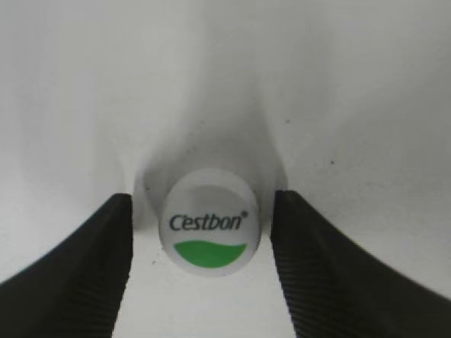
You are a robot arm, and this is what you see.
Give the distance from the end effector fingertips to the cap. Give it in inches.
Answer: 0.8 in
